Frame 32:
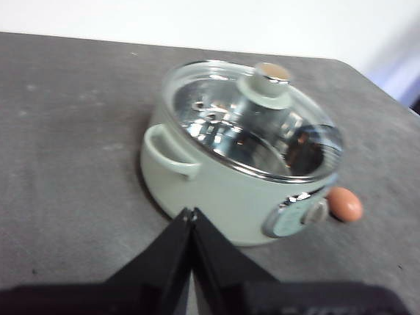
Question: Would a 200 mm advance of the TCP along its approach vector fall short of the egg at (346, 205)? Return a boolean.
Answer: true

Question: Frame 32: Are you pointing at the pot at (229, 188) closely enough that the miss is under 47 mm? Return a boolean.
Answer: false

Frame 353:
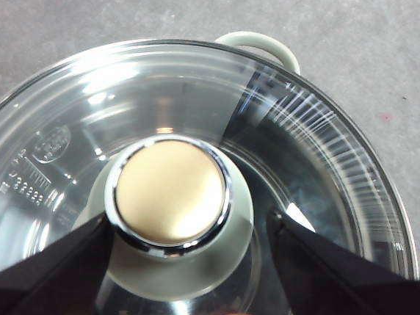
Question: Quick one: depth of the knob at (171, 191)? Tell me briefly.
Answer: 122 mm from the camera.

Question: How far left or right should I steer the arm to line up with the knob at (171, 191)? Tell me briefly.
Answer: Looks like 7 mm to the left.

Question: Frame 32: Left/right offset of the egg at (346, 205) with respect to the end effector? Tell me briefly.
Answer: For the egg at (346, 205): 235 mm to the right.

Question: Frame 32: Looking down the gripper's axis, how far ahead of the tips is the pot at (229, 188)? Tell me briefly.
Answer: Roughly 191 mm ahead of the tips.

